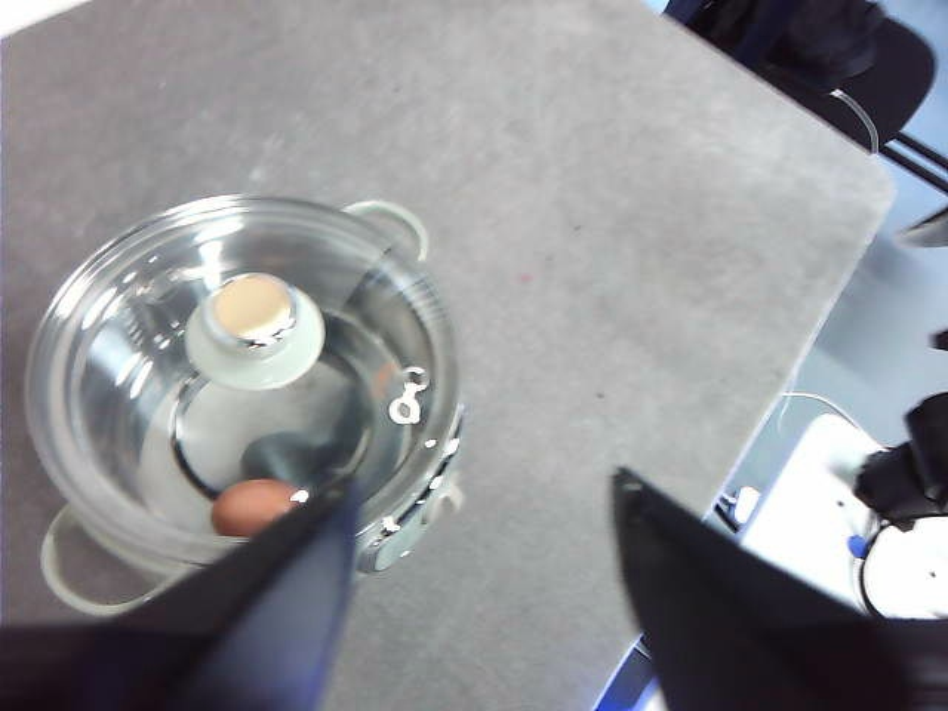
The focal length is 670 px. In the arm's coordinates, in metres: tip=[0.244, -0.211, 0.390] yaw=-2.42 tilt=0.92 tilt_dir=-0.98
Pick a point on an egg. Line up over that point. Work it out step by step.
Egg: pixel (248, 504)
Going straight down, the gripper lands at: (392, 690)
Offset right in the picture ≈ -0.099 m
Offset up in the picture ≈ 0.095 m
Picture right, in the arm's axes = (cos(yaw), sin(yaw)) = (cos(-2.42), sin(-2.42)) = (-0.751, -0.661)
Picture up, in the arm's axes = (-sin(yaw), cos(yaw)) = (0.661, -0.751)
Move = offset right * picture right + offset up * picture up = -0.099 * (-0.751, -0.661) + 0.095 * (0.661, -0.751) = (0.137, -0.006) m
New position = tip + move = (0.244, -0.211) + (0.137, -0.006) = (0.381, -0.217) m
Length of the move = sqrt(0.137^2 + (-0.006)^2) = 0.137 m
Lined up before moving (within 0.02 m)? 0.137 >= 0.02, so no
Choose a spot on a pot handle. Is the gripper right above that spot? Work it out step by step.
Pot handle: pixel (363, 208)
Going straight down, the gripper lands at: (392, 690)
Offset right in the picture ≈ -0.048 m
Offset up in the picture ≈ 0.302 m
Picture right, in the arm's axes = (cos(yaw), sin(yaw)) = (cos(-2.42), sin(-2.42)) = (-0.751, -0.661)
Picture up, in the arm's axes = (-sin(yaw), cos(yaw)) = (0.661, -0.751)
Move = offset right * picture right + offset up * picture up = -0.048 * (-0.751, -0.661) + 0.302 * (0.661, -0.751) = (0.236, -0.195) m
New position = tip + move = (0.244, -0.211) + (0.236, -0.195) = (0.480, -0.406) m
Length of the move = sqrt(0.236^2 + (-0.195)^2) = 0.306 m
Lined up (within 0.02 m)? 0.306 >= 0.02, so no
